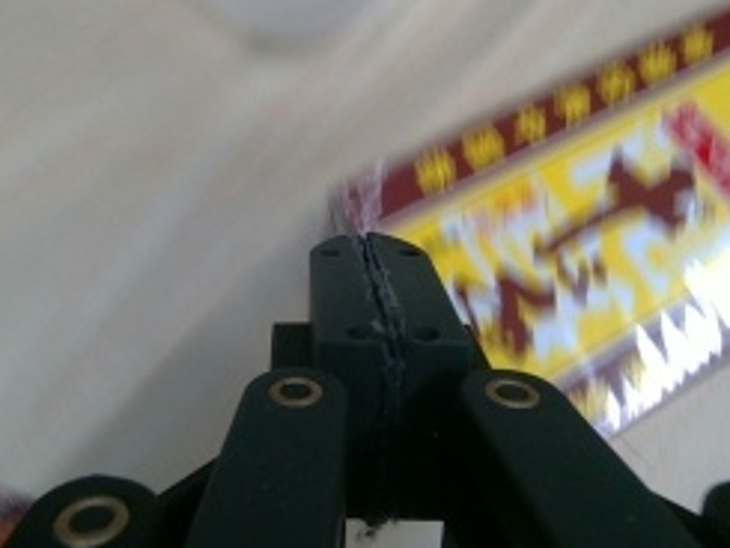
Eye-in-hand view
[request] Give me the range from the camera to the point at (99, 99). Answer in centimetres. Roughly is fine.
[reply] 14
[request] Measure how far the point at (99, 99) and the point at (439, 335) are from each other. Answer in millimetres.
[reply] 105
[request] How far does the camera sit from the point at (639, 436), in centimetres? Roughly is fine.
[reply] 13
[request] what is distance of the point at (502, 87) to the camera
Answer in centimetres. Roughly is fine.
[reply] 16
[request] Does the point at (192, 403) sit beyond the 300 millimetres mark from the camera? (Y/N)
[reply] N
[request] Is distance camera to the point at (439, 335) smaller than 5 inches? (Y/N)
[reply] Y
